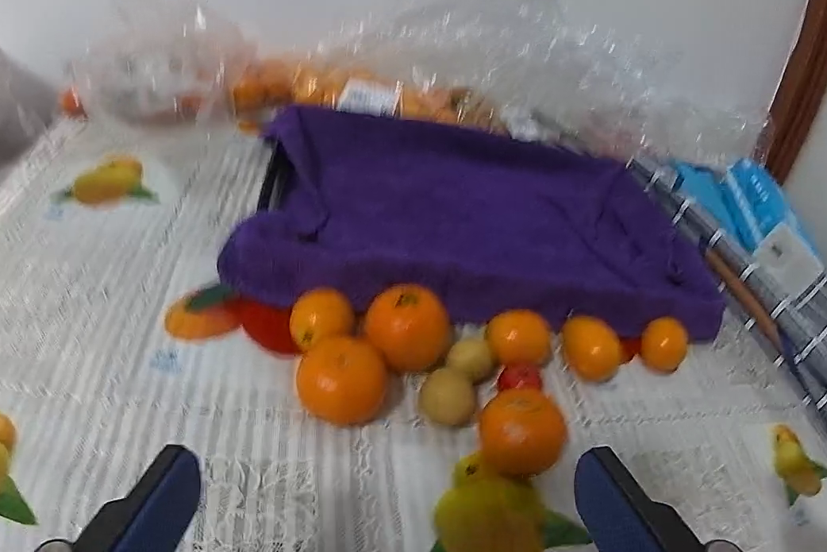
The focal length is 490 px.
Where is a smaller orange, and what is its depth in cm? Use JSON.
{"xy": [517, 335], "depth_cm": 24.9}
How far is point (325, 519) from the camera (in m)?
0.185
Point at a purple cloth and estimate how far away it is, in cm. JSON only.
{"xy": [490, 221], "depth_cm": 36.2}
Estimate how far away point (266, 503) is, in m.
0.185
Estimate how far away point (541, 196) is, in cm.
40.5
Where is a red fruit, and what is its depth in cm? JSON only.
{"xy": [521, 375], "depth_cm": 23.9}
